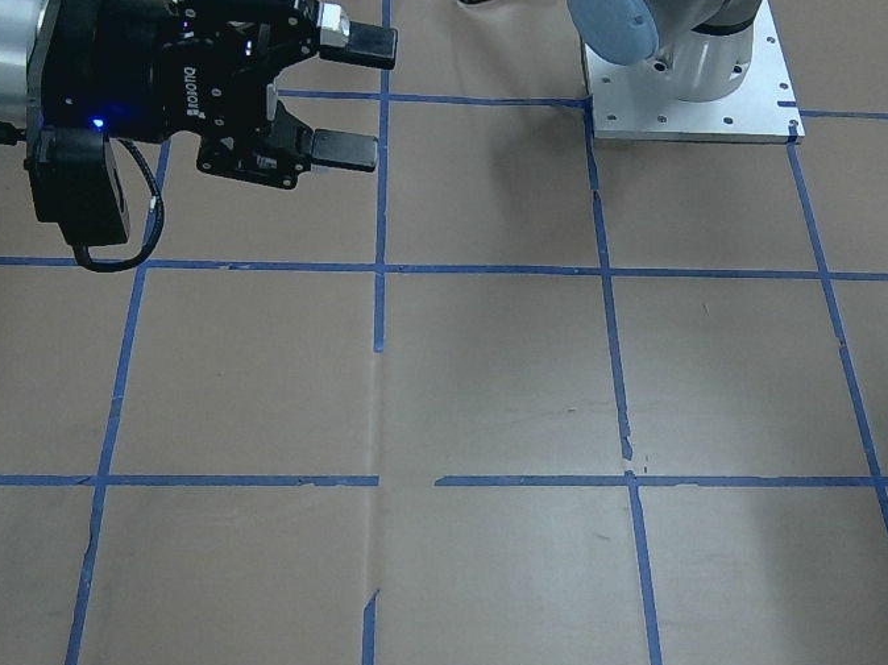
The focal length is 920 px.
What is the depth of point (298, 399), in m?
0.893
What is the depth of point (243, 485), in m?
0.841
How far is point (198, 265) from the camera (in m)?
0.961
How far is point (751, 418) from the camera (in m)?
0.904
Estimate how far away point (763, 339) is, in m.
0.950
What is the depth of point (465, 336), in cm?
93.7
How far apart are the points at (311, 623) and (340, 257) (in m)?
0.383
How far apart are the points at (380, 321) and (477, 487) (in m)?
0.205
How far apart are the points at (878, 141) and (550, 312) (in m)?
0.478
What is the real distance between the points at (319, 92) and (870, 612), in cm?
80.1
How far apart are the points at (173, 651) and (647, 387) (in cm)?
50.0
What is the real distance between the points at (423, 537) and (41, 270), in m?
0.484
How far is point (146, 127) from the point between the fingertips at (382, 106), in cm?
12.6
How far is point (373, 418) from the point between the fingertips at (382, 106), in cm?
42.7
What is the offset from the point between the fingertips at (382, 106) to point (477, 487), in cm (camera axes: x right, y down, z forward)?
6.3, 26.5, 34.2
